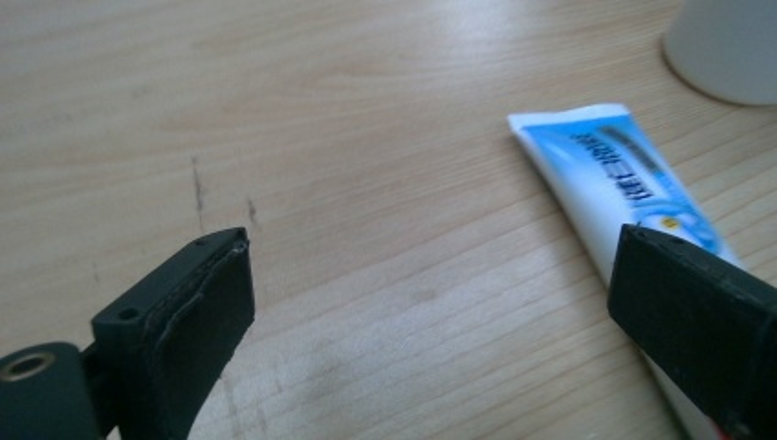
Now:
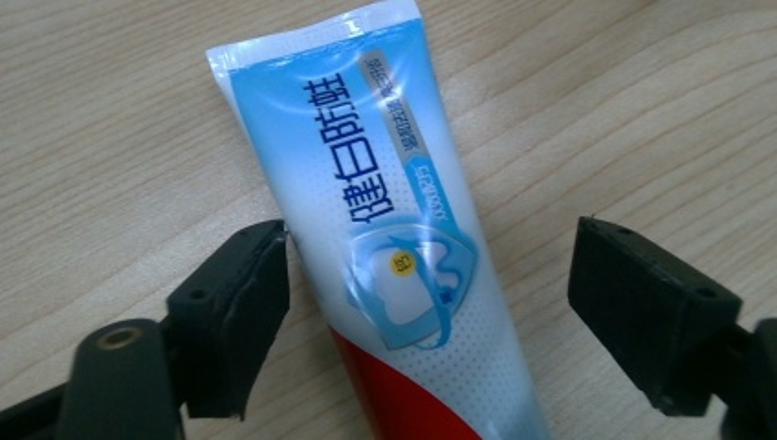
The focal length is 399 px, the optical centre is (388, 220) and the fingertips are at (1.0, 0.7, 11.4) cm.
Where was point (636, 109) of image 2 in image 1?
out of view
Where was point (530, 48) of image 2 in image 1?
[701, 138]
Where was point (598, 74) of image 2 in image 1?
[752, 156]
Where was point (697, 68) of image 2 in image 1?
out of view
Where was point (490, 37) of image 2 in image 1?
[671, 131]
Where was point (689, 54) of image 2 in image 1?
out of view
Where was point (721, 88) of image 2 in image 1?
out of view
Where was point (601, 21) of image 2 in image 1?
[747, 127]
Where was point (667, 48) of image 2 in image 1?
out of view
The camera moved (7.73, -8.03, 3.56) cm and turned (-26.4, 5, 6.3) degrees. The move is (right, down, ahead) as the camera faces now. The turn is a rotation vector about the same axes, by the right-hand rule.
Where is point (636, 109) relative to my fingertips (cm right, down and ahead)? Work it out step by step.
Match in image 1: out of view, so can't triangulate
Depth ~ 11.9 cm
Right of the camera = (x - centre x) * depth / focal length = (636 - 388) * 11.9 / 399 = 7.4 cm
Down from the camera = (y - centre y) * depth / focal length = (109 - 220) * 11.9 / 399 = -3.3 cm
Offset = (right, down, depth) - fingertips = (7.4, -3.3, 11.9) - (1.0, 0.7, 11.4) = (6.4, -4.0, 0.5) cm
Between the fingers? no
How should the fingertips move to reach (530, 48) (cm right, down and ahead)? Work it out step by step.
Match in image 1: (701, 138)
Lens distortion: small
Without the rotation = (701, 138) rotated by (26.4, -5, -6.3) degrees = (695, -119)
Parallax in y = -119 - 48 = -167 px
Pixels from centre = -119 - 220 = -339 px
Depth = (focal length * move down - pixels from centre * move ahead) / parallax = (399 * (-8.03) - (-339) * 3.56) / (-167) = (-3203.97 - (-1206.84)) / (-167) = -1997.13 / (-167) = 12.0 cm
Right of the camera = (x - centre x) * depth / focal length = (530 - 388) * 12.0 / 399 = 4.3 cm
Down from the camera = (y - centre y) * depth / focal length = (48 - 220) * 12.0 / 399 = -5.2 cm
Offset = (right, down, depth) - fingertips = (4.3, -5.2, 12.0) - (1.0, 0.7, 11.4) = (3.3, -5.9, 0.6) cm
Between the fingers? no
